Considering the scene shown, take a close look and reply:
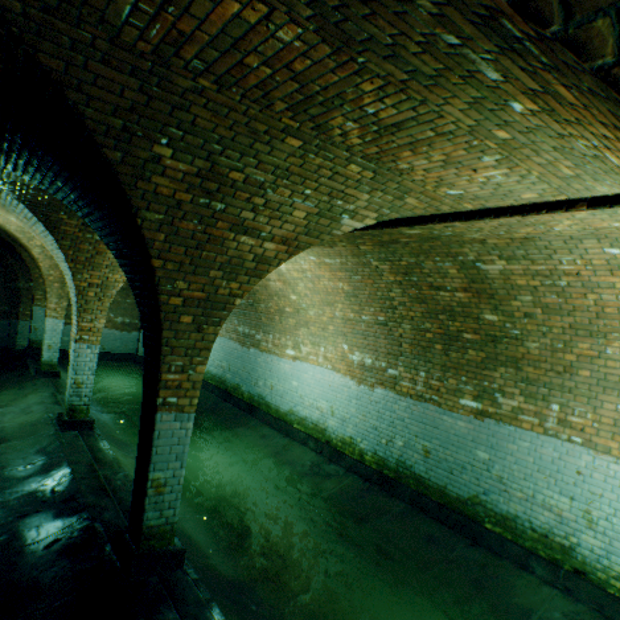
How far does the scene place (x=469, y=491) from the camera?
22.5 ft

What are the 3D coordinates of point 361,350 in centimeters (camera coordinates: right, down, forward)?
(106, 88, 895)

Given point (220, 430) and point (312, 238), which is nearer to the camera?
point (312, 238)

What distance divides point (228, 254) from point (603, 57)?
357cm

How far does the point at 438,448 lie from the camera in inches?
291

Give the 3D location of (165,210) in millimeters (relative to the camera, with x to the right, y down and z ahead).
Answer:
(-1238, -840, 3575)

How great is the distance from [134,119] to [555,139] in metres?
2.53

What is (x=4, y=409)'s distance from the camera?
9.79 metres

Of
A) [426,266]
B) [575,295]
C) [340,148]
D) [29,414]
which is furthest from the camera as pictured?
[29,414]

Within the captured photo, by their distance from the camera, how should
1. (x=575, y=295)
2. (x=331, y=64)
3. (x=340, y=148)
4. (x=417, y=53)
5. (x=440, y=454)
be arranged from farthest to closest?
1. (x=440, y=454)
2. (x=575, y=295)
3. (x=340, y=148)
4. (x=331, y=64)
5. (x=417, y=53)

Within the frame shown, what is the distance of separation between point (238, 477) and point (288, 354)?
348 cm

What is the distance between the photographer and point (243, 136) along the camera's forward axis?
10.1ft

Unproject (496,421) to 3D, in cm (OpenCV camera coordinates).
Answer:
(286, 173, 668)

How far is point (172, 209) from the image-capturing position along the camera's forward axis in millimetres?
3588

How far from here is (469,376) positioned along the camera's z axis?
7052 mm

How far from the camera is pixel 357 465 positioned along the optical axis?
8.60 meters

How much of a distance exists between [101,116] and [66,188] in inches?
76.9

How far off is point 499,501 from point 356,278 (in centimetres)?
439

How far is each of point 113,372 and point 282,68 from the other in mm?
17045

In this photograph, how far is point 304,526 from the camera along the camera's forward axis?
701 cm

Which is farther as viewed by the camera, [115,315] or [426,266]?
[115,315]

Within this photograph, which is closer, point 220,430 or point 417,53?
point 417,53

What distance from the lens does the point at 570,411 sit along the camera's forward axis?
233 inches
